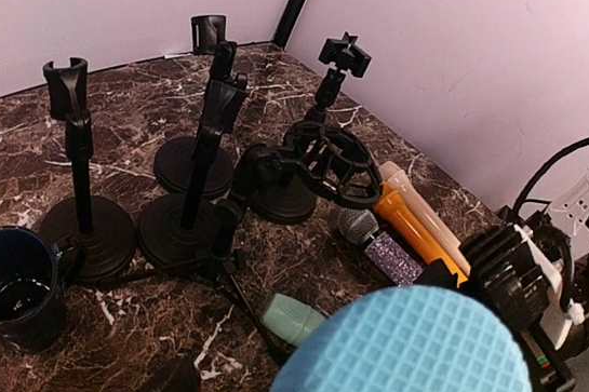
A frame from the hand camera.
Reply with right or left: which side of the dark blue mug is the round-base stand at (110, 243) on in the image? right
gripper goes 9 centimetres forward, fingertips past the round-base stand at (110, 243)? No.
